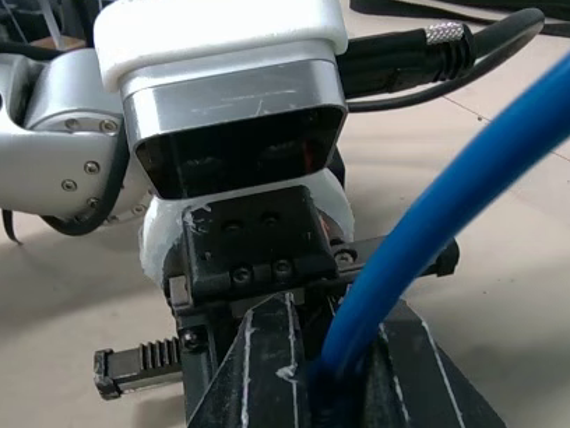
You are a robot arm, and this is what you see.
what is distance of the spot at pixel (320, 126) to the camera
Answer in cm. 11.1
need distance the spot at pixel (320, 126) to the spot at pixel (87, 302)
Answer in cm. 15.1
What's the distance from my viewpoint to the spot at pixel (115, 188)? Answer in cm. 18.5
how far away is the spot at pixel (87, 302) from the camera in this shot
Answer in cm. 22.1
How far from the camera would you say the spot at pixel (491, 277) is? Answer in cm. 20.0
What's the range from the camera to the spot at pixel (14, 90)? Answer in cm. 17.7
